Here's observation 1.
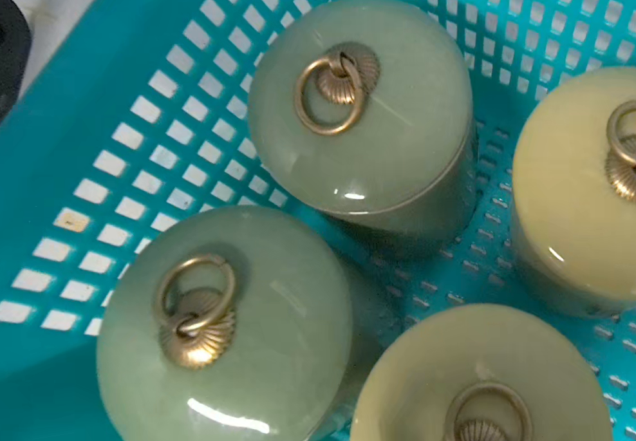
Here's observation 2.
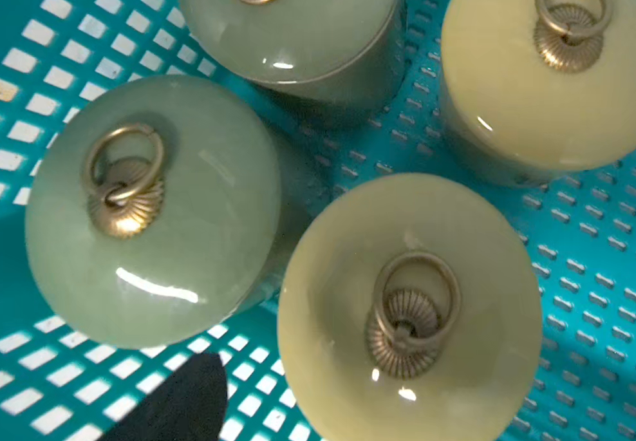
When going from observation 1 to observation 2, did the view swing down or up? down
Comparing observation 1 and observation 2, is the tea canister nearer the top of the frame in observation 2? yes
